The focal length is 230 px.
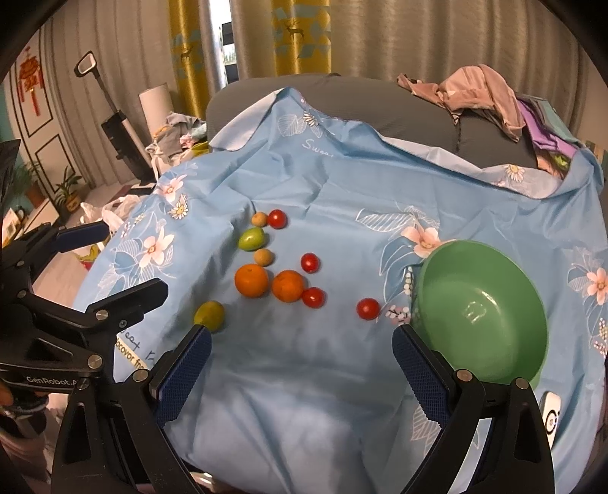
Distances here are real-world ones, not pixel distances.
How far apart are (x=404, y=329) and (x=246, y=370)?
0.644ft

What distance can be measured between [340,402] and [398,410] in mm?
61

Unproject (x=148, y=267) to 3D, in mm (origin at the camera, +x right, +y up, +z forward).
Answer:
(-276, -12, 356)

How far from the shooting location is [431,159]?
1.626 ft

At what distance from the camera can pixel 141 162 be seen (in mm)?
1090

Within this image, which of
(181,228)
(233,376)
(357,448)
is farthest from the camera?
(181,228)

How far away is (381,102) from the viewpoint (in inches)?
19.30

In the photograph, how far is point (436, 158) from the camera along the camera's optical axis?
489 mm

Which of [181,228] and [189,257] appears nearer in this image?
[189,257]

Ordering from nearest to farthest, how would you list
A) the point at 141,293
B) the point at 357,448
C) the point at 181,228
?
the point at 141,293
the point at 357,448
the point at 181,228

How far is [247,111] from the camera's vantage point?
1.827ft

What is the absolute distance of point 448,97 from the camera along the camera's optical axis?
0.421m

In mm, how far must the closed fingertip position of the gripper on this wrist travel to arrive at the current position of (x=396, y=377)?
148

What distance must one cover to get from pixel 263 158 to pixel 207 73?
28.95 inches

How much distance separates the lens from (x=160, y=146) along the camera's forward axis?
622mm

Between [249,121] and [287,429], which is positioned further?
[249,121]

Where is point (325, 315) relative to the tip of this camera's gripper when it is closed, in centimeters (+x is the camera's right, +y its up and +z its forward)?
(2.8, -3.4, 16.4)

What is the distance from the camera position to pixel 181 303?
0.909ft

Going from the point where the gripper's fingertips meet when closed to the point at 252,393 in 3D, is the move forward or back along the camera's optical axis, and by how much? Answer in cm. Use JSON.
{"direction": "forward", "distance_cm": 8.9}

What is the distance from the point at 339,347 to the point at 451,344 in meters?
0.151

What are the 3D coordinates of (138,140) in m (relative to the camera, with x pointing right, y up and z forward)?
(-0.975, 0.714, 1.005)

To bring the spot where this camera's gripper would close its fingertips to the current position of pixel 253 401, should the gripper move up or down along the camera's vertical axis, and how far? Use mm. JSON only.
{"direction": "down", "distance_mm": 113}

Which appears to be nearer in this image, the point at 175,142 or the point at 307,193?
the point at 307,193

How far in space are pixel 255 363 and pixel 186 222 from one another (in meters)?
0.318

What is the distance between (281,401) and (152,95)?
130.2 centimetres

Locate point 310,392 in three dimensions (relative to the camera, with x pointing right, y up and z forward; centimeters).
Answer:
(0.7, -13.2, 21.0)

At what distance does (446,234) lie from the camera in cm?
36.4
